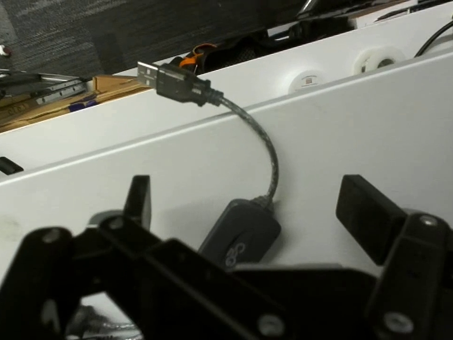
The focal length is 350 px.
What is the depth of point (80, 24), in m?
1.403
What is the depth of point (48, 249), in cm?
10.1
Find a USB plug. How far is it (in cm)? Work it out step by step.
Pixel: (178, 85)
Opposite edges: (137, 70), (221, 98)
Span in pixels = sqrt((221 - 137)**2 + (98 - 70)**2) = 89 px
Real span ~ 4.7 cm
Depth = focal length * real span / span in pixels = 350 * 4.7 / 89 = 18.5 cm
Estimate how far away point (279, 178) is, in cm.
19.7
